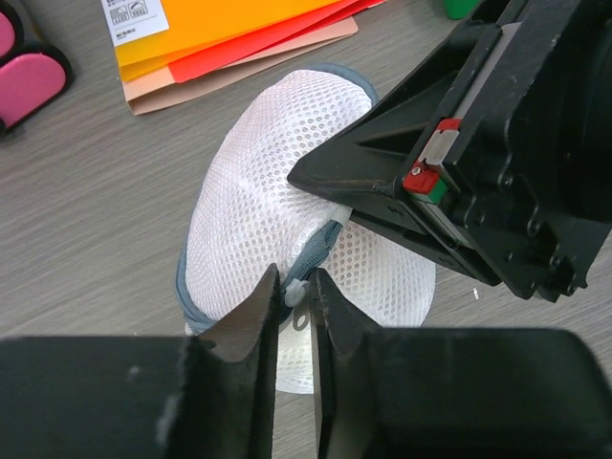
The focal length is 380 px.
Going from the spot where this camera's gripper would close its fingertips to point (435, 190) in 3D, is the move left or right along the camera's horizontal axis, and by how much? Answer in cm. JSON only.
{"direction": "right", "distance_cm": 3.2}

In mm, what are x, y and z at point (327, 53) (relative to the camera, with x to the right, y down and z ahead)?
(20, -175, 366)

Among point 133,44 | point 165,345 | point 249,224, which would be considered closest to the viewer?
point 165,345

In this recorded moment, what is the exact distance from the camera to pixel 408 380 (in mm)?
32

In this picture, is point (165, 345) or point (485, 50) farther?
point (485, 50)

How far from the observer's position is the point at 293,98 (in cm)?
18.6

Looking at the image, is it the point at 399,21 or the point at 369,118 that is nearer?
the point at 369,118

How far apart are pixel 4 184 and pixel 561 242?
473mm

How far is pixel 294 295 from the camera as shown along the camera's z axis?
14.8cm

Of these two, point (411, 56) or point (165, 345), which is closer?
point (165, 345)

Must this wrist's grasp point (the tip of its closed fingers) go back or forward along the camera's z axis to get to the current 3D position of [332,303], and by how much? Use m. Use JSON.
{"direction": "back", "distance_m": 0.045}

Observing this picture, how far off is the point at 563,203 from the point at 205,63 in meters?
0.34

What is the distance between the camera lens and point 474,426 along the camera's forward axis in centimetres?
2.9

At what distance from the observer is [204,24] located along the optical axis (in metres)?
0.35

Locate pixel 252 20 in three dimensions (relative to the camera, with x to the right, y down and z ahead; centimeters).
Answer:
(-5.0, -19.7, 34.8)

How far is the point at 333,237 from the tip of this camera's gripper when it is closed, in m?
0.02

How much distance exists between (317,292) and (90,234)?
12.39 inches

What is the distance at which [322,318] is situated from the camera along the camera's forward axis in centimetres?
9.3

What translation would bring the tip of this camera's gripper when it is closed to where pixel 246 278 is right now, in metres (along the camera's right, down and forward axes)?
(-0.025, 0.004, 0.025)

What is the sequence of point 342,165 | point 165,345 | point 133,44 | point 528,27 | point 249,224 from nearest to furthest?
1. point 165,345
2. point 528,27
3. point 342,165
4. point 249,224
5. point 133,44

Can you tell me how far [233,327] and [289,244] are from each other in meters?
0.07

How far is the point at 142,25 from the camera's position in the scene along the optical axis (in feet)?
1.12

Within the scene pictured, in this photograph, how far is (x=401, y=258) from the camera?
0.625 ft

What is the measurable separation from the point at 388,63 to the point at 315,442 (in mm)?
334

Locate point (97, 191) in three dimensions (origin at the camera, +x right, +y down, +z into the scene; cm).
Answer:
(-20.4, -3.9, 36.2)

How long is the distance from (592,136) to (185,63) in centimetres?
35.0

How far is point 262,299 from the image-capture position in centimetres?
10.7
